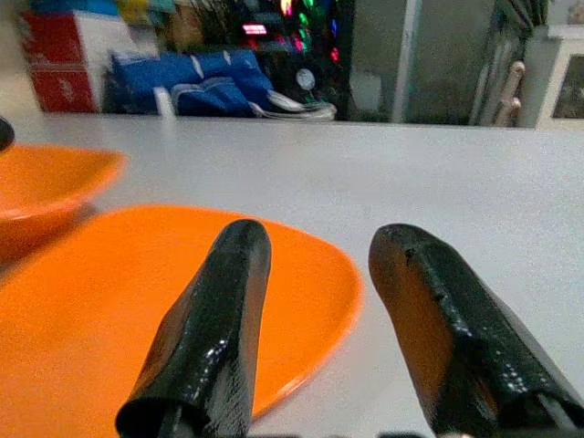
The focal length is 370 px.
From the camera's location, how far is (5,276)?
246 millimetres

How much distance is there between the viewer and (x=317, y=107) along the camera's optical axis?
0.830 m

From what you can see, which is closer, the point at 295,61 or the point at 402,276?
the point at 402,276

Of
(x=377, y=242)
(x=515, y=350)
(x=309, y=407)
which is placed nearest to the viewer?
(x=515, y=350)

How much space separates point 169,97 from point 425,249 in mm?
800

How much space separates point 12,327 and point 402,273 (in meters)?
0.220

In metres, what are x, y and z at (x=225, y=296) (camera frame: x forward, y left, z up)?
(0.067, 0.012, -0.015)

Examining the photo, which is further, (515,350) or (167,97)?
(167,97)

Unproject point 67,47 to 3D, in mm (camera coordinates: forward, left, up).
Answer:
(816, 498, 372)

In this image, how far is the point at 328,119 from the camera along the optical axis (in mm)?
810

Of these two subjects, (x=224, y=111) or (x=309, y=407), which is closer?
(x=309, y=407)

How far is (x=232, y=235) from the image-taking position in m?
0.089

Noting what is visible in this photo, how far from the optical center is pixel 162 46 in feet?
3.596

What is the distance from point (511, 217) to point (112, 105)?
2.899ft

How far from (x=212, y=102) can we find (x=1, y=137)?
66.6 centimetres

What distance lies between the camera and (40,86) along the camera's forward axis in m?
0.855

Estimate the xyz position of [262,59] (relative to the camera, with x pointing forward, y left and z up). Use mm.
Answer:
(1039, 84, 438)

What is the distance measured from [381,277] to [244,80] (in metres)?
0.797

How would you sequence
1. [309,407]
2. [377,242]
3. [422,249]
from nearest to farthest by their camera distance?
1. [422,249]
2. [377,242]
3. [309,407]

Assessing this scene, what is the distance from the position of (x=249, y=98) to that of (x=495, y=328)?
33.21 inches

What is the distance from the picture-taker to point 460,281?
0.069 m

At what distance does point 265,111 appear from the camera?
0.828m

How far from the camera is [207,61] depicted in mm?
799
